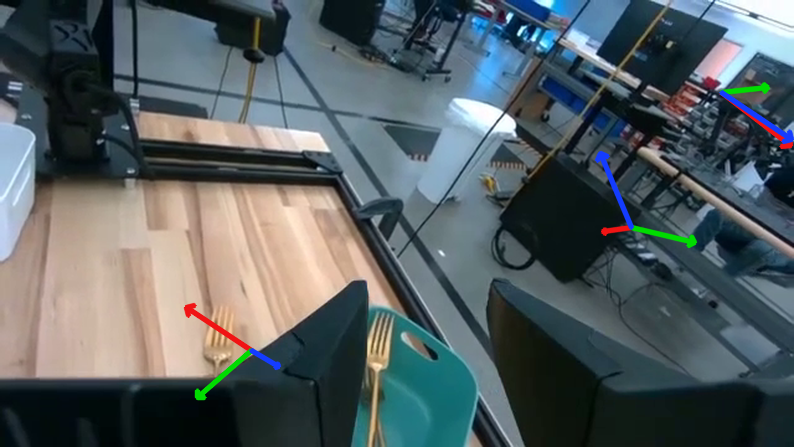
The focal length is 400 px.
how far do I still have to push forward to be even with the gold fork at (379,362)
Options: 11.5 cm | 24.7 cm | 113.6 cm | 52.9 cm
24.7 cm
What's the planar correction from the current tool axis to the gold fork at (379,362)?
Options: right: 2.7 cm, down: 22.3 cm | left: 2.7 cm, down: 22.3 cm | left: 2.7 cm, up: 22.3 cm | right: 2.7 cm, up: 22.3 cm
left: 2.7 cm, down: 22.3 cm
